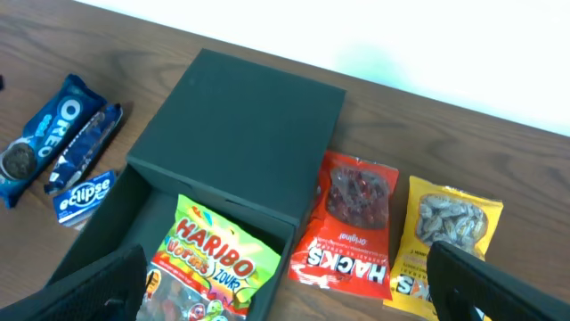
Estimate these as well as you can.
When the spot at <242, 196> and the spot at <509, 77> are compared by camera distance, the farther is the spot at <509, 77>.
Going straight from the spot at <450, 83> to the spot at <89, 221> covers 51.6 cm.
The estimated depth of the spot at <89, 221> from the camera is 28.2 cm.
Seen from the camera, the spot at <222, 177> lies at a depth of 30.4 cm.
